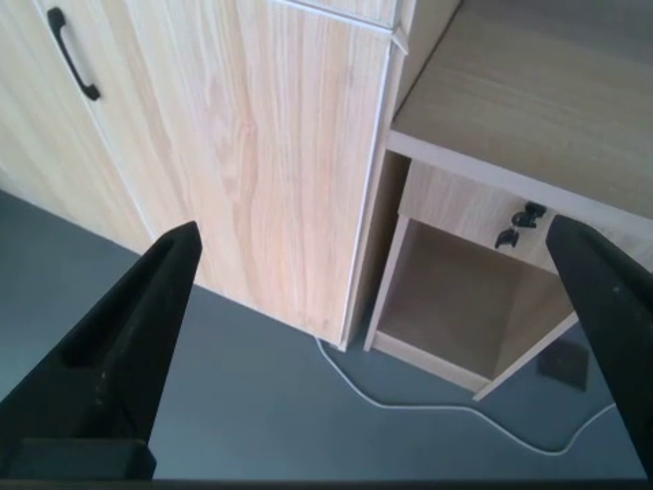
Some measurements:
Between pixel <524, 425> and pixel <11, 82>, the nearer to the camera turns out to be pixel <11, 82>.
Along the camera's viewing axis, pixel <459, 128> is 47.1 centimetres out.
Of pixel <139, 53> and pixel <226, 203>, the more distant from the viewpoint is pixel <226, 203>.
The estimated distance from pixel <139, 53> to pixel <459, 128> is 37.3 centimetres.
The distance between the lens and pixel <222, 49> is 46.5 centimetres.
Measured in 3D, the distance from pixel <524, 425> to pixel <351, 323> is 46.9 centimetres.
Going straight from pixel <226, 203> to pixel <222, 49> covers 26.6 centimetres.
